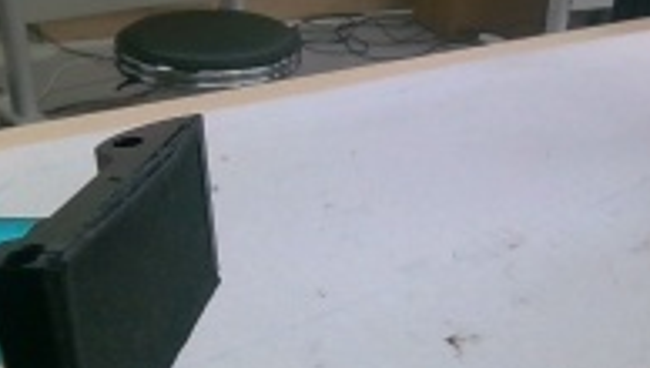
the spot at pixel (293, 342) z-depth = 10.8 in
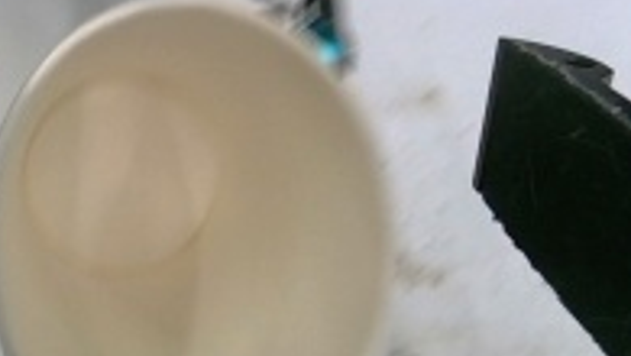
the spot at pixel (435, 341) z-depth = 10.0 in
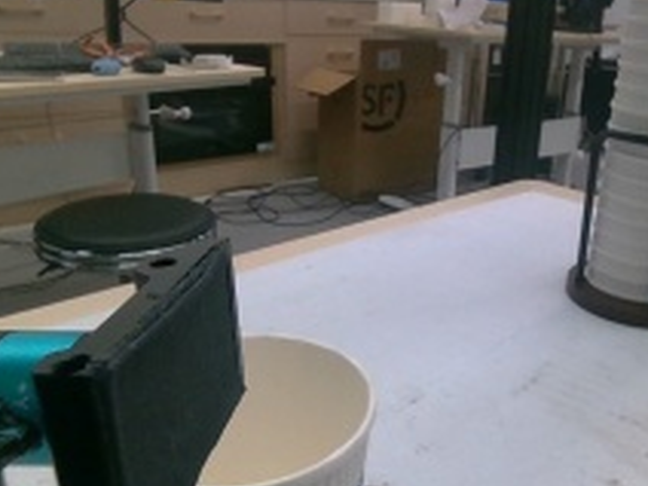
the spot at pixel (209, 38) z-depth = 108.8 in
